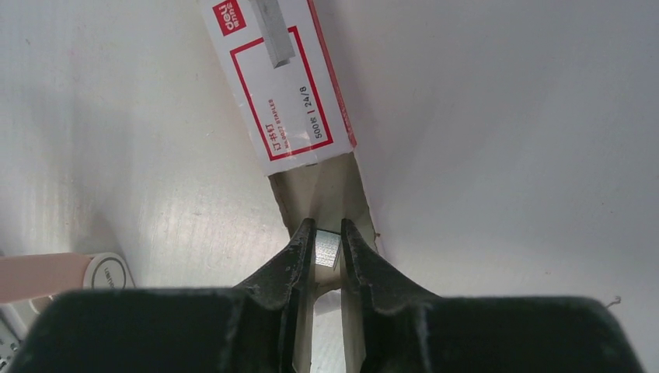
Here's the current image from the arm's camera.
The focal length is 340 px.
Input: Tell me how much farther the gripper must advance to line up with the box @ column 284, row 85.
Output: 22 mm along the approach axis.
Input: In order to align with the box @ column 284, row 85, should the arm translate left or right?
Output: Should be left.
